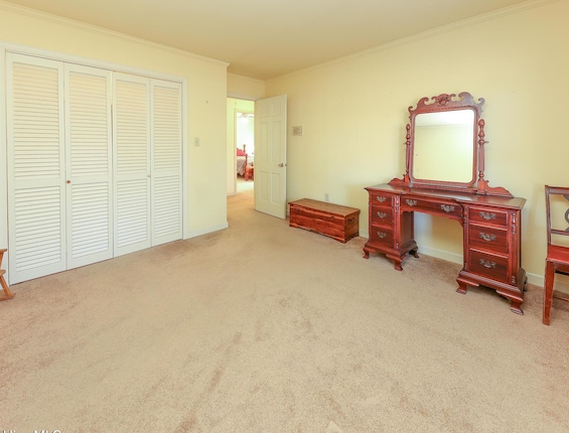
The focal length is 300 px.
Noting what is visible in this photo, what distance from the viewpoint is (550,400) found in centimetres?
156

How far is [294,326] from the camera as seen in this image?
2183mm

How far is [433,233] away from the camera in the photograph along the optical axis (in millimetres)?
3574

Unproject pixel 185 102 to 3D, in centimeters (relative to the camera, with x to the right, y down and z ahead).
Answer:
(-130, -150, 390)

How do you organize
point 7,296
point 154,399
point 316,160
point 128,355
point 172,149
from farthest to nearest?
point 316,160 > point 172,149 > point 7,296 > point 128,355 > point 154,399

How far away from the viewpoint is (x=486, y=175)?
3.06 m

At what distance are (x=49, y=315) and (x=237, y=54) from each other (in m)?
3.59

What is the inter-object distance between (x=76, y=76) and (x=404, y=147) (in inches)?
145

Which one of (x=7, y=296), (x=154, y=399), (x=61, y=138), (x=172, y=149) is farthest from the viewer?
(x=172, y=149)

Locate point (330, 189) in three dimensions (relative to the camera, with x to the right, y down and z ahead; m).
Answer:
(0.72, -0.42, 4.70)

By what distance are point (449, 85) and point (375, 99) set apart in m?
0.90

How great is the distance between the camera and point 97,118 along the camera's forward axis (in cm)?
318

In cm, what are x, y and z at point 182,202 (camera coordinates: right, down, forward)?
(-141, -19, 412)

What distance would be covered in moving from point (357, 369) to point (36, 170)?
3283 millimetres

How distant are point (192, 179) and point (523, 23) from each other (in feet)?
12.9

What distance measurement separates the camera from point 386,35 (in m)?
3.40

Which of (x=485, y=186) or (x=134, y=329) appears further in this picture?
(x=485, y=186)

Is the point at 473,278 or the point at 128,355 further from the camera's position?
the point at 473,278

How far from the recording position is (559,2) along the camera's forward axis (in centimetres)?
254

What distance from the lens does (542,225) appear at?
280 centimetres

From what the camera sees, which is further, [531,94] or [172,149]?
[172,149]

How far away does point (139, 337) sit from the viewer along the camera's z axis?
6.69ft

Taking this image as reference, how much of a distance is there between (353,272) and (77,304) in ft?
8.34
